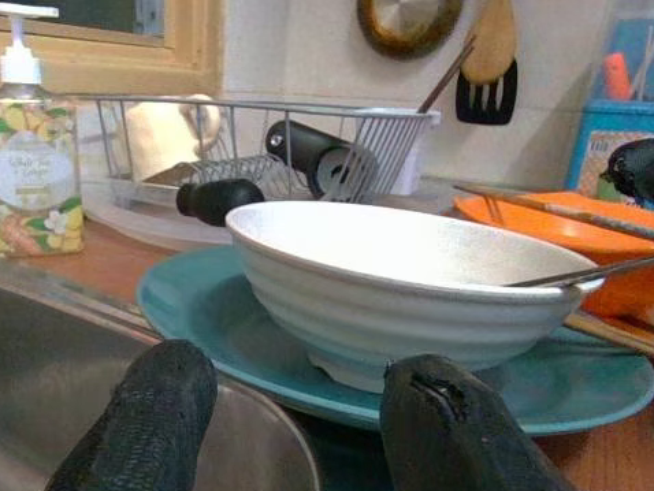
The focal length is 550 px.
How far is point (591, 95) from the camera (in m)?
0.590
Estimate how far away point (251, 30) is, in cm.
76.8
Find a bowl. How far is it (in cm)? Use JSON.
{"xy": [375, 285], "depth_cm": 17.9}
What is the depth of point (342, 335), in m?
0.205
